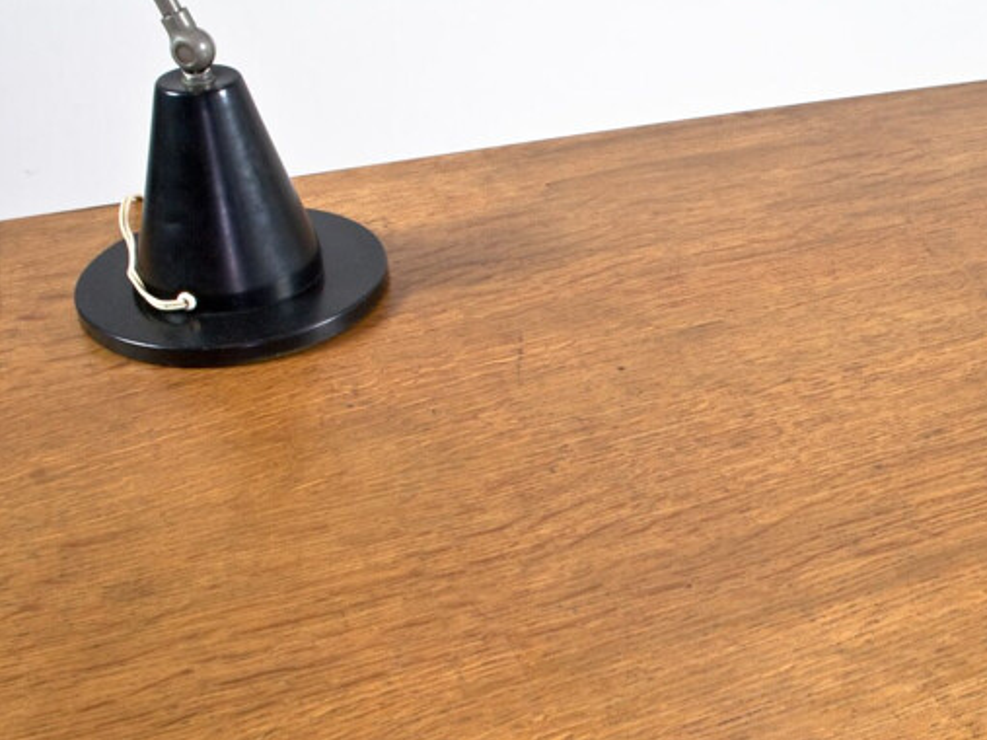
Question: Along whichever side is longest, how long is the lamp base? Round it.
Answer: 0.2 m.

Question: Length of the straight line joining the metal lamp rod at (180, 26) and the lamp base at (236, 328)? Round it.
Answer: 0.2 m.

